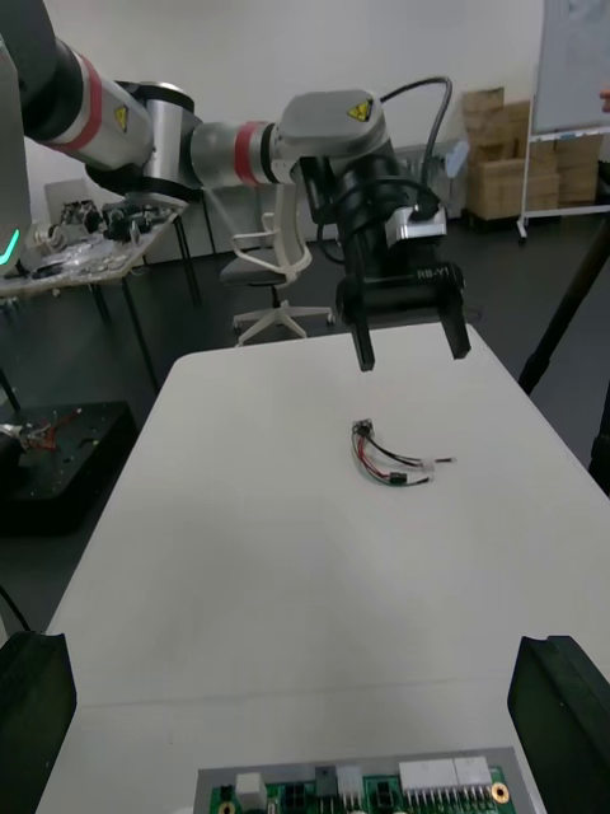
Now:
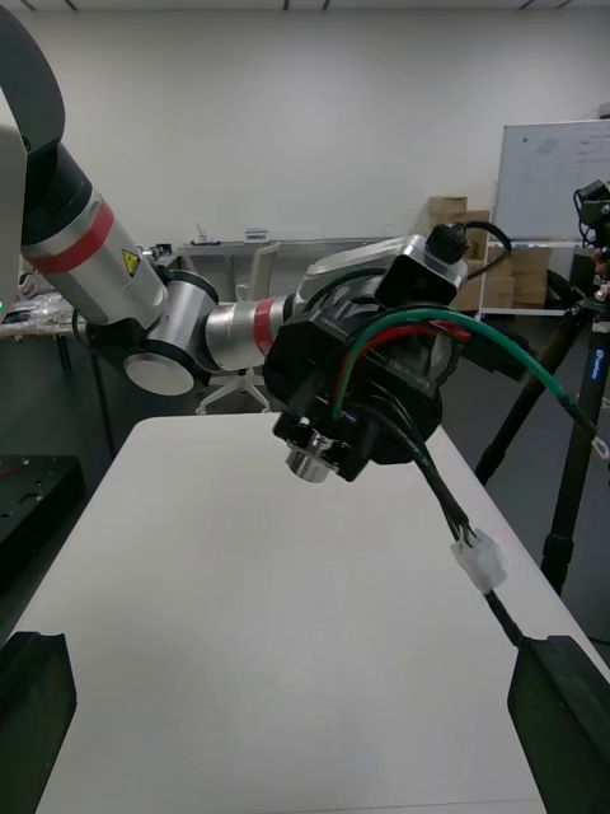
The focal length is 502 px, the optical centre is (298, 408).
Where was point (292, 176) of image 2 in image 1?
[310, 88]
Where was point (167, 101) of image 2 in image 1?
[169, 19]
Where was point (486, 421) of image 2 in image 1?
[531, 333]
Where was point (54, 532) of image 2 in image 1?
[113, 472]
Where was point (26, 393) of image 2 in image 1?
[70, 346]
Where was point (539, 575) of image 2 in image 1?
[585, 477]
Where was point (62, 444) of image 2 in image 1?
[111, 391]
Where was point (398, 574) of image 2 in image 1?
[439, 482]
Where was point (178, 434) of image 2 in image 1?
[216, 367]
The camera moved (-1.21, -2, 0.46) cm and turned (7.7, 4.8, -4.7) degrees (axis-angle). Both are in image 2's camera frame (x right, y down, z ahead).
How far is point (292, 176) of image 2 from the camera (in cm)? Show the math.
Same point in image 1: (310, 88)
Lens distortion: small
Corrected for the turn = (310, 88) rotated by (-7.7, -4.8, 4.7) degrees = (290, 176)
Disparity in x = 290 - 292 = -2 px, too small to triangulate
Estimated depth ≈ 447.8 cm
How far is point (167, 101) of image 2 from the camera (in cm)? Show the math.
Same point in image 1: (169, 19)
Lens distortion: too large to triangulate
Estimated depth ≈ 420.7 cm
